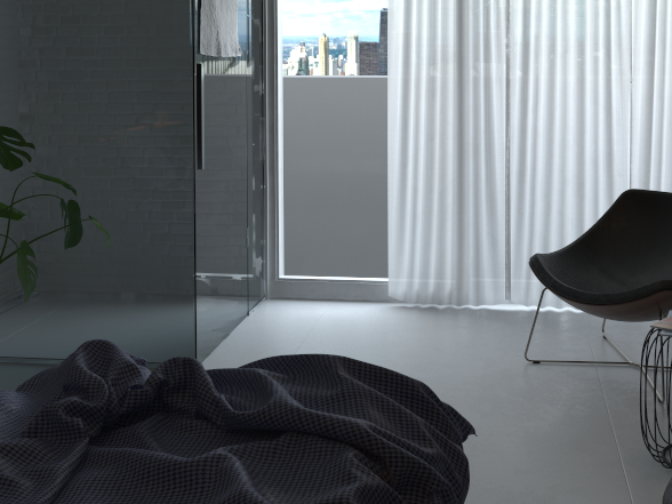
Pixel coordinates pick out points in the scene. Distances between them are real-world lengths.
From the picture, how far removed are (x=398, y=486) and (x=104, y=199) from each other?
2631 millimetres

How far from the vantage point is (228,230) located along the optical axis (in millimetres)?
4727

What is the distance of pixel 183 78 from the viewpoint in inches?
162

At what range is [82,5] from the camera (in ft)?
13.6

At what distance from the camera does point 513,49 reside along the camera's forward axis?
16.3ft

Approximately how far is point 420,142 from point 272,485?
3.42 m

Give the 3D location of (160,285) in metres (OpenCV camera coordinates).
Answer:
(-0.73, 0.13, 4.31)

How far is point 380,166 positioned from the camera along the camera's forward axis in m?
5.32

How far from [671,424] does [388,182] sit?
2.03m

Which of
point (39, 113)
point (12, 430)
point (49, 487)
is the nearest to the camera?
point (49, 487)

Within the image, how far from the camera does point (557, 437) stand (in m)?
3.57

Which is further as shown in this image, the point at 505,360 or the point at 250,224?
the point at 250,224

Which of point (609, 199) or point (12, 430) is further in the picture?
point (609, 199)

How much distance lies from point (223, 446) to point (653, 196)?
2951 mm

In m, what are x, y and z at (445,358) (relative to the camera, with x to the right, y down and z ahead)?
(0.47, 0.45, 4.44)

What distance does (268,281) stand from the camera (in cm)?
547

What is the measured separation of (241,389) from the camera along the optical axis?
7.55 ft

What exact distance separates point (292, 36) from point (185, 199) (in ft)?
4.72

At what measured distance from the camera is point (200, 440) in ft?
7.09

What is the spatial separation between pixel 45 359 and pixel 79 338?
0.59 feet

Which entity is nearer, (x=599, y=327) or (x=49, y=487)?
(x=49, y=487)

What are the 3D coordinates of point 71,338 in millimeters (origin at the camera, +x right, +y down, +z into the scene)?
(-1111, 354, 4423)

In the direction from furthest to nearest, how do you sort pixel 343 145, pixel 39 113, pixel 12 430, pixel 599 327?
pixel 343 145
pixel 599 327
pixel 39 113
pixel 12 430
